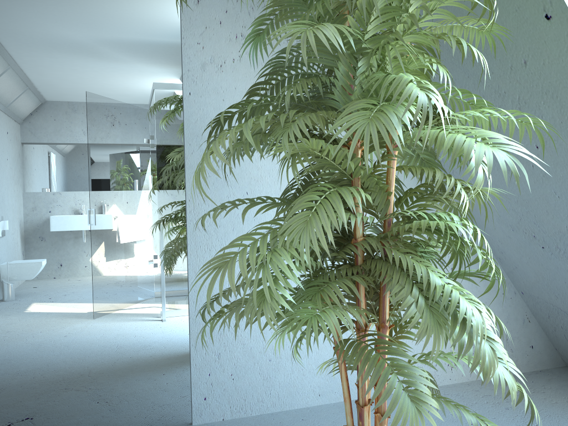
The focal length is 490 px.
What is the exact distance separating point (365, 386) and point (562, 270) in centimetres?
155

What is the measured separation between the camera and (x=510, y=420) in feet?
7.45

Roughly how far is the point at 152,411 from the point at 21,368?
594 millimetres

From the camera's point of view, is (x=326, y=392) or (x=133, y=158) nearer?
(x=133, y=158)

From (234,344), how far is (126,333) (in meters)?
0.50

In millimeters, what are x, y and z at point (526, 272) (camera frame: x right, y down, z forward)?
(1303, 318, 2647)

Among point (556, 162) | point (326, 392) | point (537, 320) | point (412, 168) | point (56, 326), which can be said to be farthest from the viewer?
point (537, 320)

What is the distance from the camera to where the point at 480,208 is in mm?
1499

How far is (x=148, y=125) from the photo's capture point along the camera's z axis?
222 centimetres

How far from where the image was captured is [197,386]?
7.54ft

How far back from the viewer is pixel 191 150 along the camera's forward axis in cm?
227

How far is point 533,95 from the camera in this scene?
1.83 m

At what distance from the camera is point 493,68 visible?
1892mm

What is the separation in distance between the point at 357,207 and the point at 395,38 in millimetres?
426

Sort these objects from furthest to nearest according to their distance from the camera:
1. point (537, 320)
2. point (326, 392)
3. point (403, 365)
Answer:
point (537, 320)
point (326, 392)
point (403, 365)

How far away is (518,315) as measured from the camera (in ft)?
9.38

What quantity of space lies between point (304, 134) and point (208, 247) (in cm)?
115

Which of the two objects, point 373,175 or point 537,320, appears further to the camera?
point 537,320

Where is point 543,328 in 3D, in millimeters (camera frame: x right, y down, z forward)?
(1528, 680, 2891)

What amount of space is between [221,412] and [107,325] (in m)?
0.68

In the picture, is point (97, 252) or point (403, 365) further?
point (97, 252)

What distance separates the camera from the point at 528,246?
8.12 feet

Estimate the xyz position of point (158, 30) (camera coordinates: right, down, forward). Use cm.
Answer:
(-57, -83, 223)
